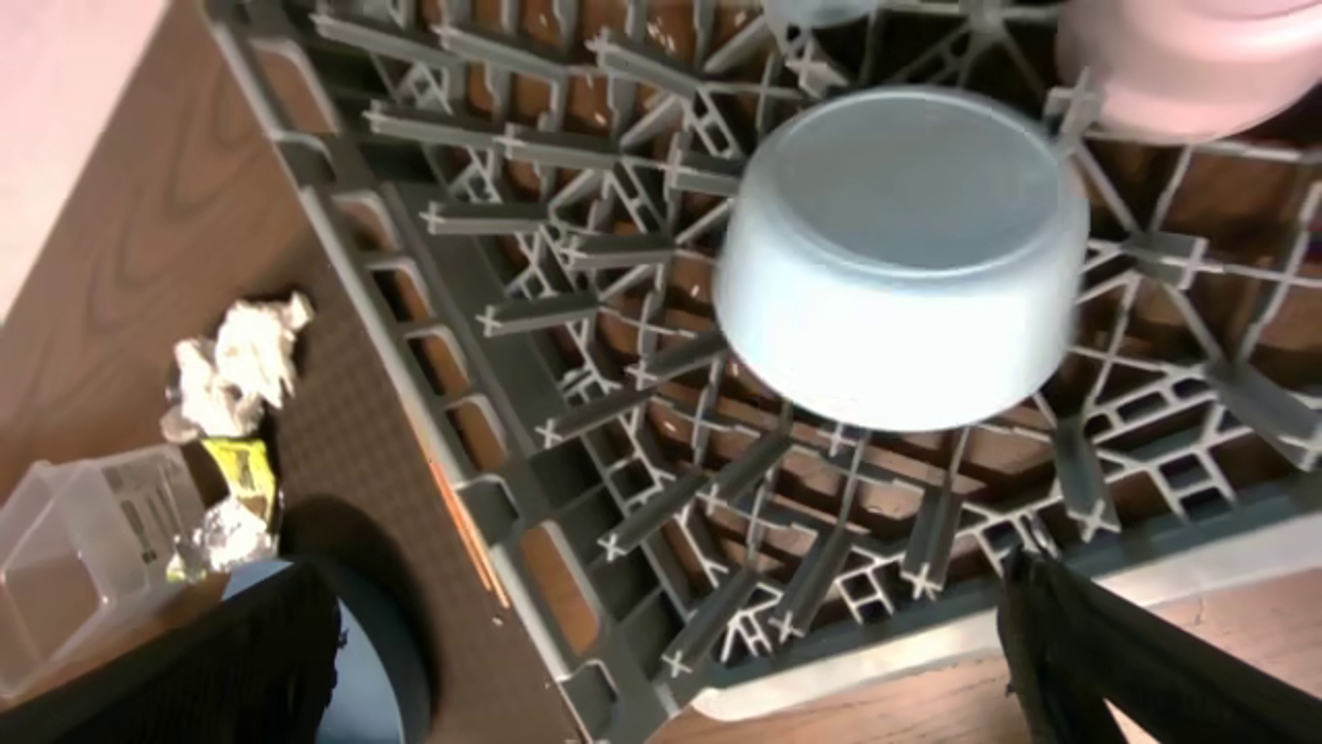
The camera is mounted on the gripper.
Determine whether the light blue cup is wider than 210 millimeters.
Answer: no
